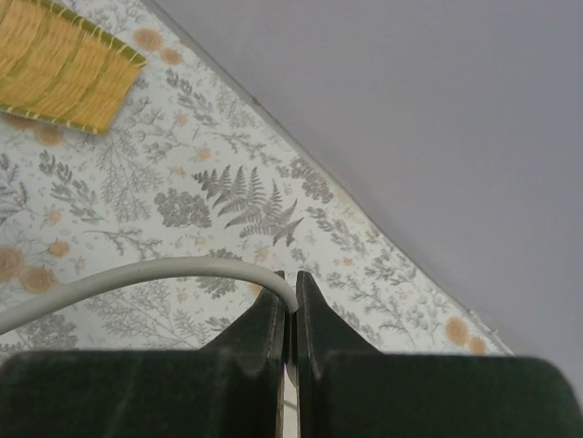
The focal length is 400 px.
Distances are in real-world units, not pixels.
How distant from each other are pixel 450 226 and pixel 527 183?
0.400 ft

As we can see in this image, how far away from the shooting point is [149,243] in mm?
479

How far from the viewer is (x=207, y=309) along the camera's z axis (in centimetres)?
47.3

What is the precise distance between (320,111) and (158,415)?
21.46 inches

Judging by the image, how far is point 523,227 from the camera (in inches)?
17.90

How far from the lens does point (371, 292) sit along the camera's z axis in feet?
1.81

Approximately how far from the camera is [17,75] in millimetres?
493

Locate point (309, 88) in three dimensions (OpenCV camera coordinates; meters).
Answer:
(0.025, -0.173, 0.534)

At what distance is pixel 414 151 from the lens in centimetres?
48.9

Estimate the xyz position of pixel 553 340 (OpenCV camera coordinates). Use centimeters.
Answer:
(35.8, 16.5, 53.2)

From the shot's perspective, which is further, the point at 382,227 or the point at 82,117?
the point at 382,227

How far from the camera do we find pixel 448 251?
0.56 m

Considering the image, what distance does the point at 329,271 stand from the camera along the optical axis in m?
0.54

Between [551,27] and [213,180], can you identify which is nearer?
[551,27]

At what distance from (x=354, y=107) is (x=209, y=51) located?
25.4cm

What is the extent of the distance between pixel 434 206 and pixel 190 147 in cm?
33.2

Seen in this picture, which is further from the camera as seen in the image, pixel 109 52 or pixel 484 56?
pixel 109 52
